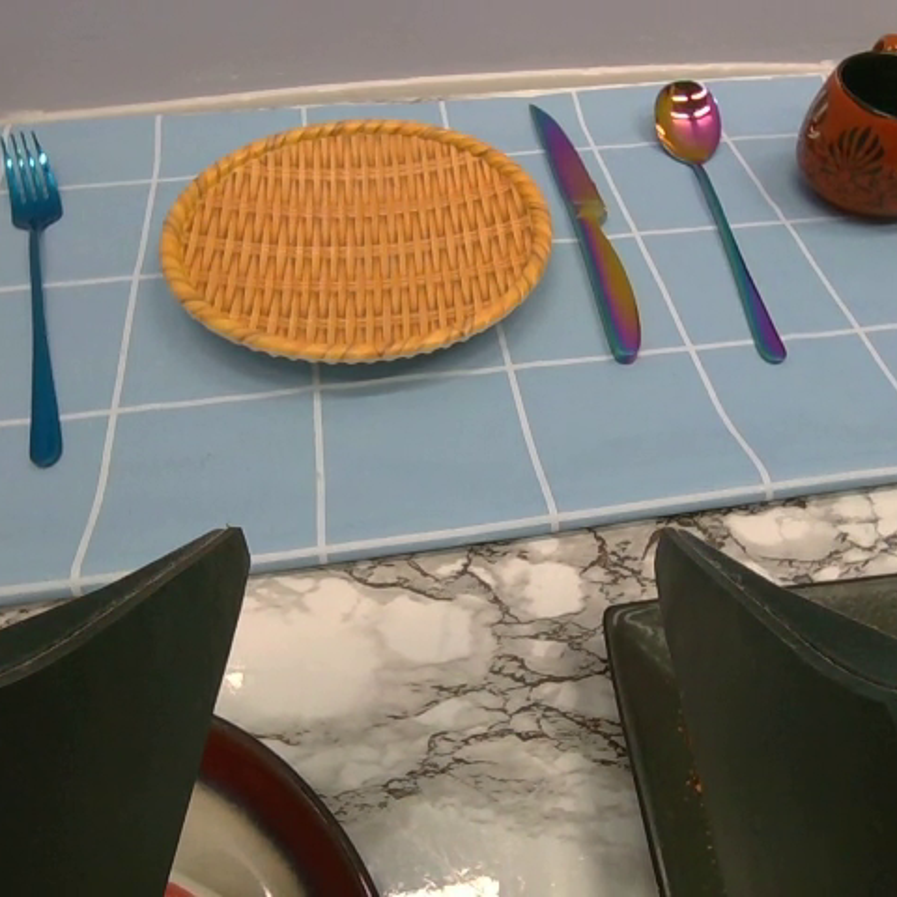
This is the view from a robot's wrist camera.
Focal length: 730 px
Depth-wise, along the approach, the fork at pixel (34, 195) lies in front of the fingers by 26 centimetres.
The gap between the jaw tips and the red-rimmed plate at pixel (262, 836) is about 11 centimetres.
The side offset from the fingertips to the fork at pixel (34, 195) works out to 22 centimetres to the left.
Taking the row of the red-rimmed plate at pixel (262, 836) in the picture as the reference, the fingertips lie above it.
